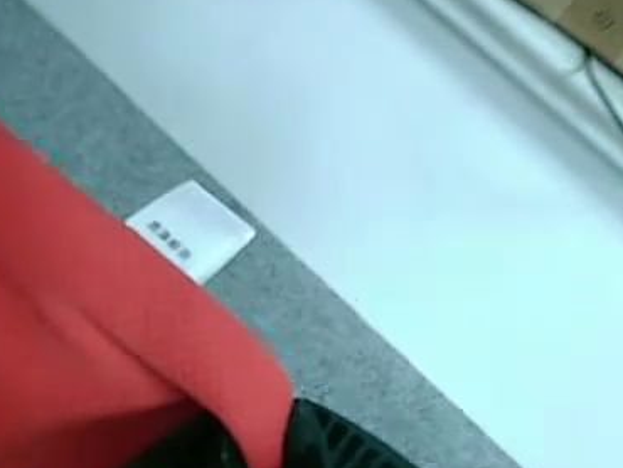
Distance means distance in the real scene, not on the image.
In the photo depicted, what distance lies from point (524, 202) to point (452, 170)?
56 mm

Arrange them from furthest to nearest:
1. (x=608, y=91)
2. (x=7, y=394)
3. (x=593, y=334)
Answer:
(x=593, y=334) > (x=608, y=91) > (x=7, y=394)

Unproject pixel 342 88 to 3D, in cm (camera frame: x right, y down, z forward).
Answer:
(2.3, -10.6, 56.0)

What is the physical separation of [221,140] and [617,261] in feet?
1.075

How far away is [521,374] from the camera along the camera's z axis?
1.878 feet

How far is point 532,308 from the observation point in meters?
0.547

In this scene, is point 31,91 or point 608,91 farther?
point 31,91

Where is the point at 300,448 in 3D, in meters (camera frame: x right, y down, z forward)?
(-0.002, 0.033, 0.114)

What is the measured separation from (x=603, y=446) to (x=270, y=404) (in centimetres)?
51.1

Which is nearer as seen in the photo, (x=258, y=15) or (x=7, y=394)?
(x=7, y=394)

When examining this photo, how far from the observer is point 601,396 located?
1.784 feet

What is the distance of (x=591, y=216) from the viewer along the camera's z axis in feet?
1.625

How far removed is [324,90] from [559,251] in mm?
208

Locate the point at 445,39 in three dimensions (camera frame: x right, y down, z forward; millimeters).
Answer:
(88, -128, 504)

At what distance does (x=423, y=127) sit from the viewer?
1.761ft

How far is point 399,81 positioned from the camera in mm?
533

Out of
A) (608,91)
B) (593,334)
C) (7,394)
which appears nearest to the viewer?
(7,394)

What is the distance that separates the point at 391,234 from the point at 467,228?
0.064 meters

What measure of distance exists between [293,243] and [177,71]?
6.62 inches

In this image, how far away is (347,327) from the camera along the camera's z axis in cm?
58.4

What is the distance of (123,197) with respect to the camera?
55.3 cm

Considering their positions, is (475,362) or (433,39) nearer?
(433,39)

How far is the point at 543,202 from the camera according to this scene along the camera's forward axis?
0.511m
